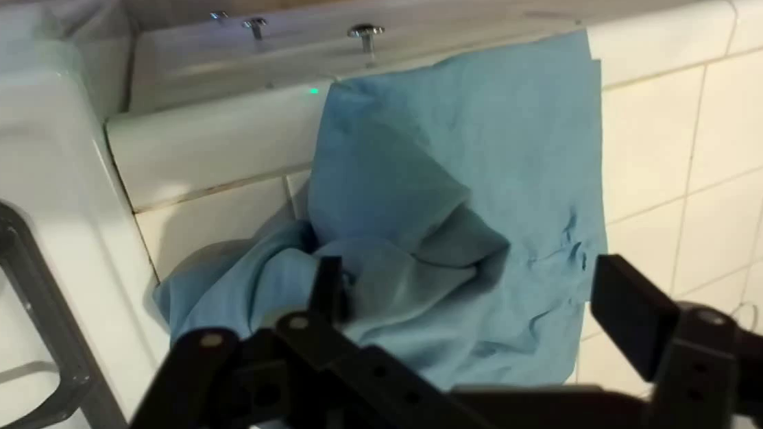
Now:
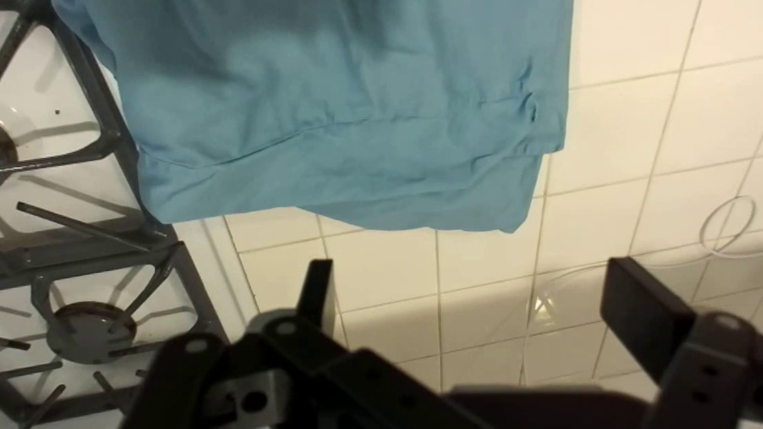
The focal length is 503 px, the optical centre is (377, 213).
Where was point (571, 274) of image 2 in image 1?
hidden
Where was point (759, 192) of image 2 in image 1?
[757, 295]
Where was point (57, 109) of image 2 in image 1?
out of view
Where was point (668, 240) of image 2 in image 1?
hidden
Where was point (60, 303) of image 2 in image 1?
out of view
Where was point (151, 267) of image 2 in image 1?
out of view
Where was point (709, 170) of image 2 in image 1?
[717, 283]
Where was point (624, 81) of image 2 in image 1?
[641, 212]
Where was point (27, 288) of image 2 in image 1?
out of view
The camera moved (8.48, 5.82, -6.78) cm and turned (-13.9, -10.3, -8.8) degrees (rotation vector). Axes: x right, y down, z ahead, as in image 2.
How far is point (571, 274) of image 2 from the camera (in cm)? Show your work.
In image 1: hidden, so can't triangulate
Depth by eye ≈ 58.9 cm
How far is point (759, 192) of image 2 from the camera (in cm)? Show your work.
In image 1: (757, 295)
Lens distortion: small
Corrected for the turn = (757, 295) rotated by (13.9, 10.3, 8.8) degrees = (898, 249)
Parallax in x = 898 - 759 = 139 px
Pixels from centre = 898 - 377 = 521 px
Depth = (focal length · move right - pixels from centre · move ahead) / parallax = (503 · 8.48 - 521 · (-6.78)) / 139 = (4265.44 - (-3532.38)) / 139 = 7797.82 / 139 = 56.1 cm
